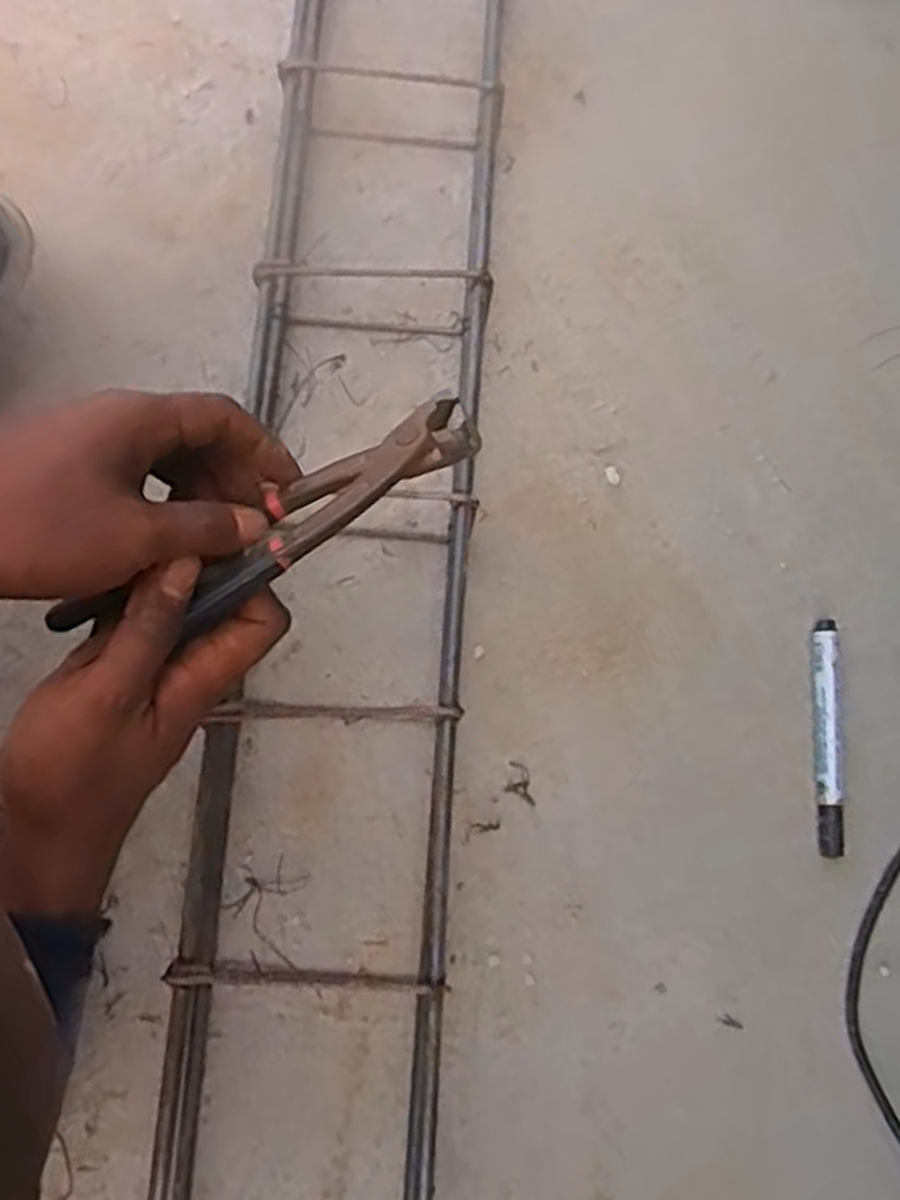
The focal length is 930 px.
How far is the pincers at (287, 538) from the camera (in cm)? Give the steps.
Edge pixels: (49, 629), (457, 404)
Actual span across the line of sight ≈ 19.9 cm
Span in the image = √((457 − 49)² + (629 − 404)²) = 466 px
Distance = focal length × actual span ÷ span in the image = 930 × 19.9 ÷ 466 = 39.7 cm
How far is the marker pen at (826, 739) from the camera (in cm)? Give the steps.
Edge pixels: (823, 619), (831, 859)
Actual span across the line of sight ≈ 14.8 cm
Span in the image = √((831 − 823)² + (859 − 619)²) = 240 px
Distance = focal length × actual span ÷ span in the image = 930 × 14.8 ÷ 240 = 57.4 cm
